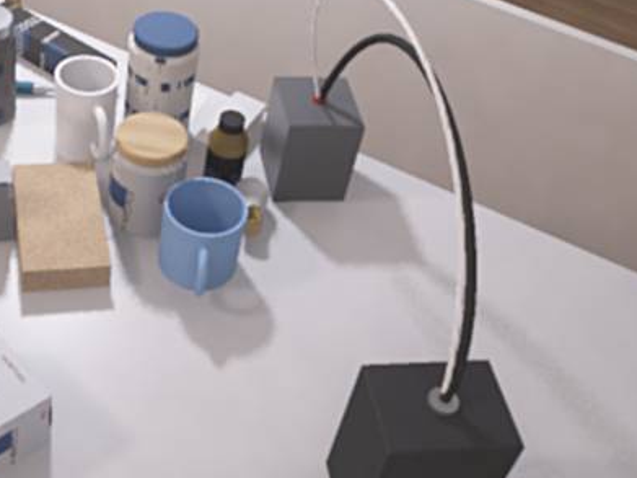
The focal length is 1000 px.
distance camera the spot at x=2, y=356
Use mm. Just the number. 854
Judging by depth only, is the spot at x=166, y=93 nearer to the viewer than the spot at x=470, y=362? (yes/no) no
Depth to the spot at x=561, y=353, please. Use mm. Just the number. 1090
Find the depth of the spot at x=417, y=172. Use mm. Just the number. 1582
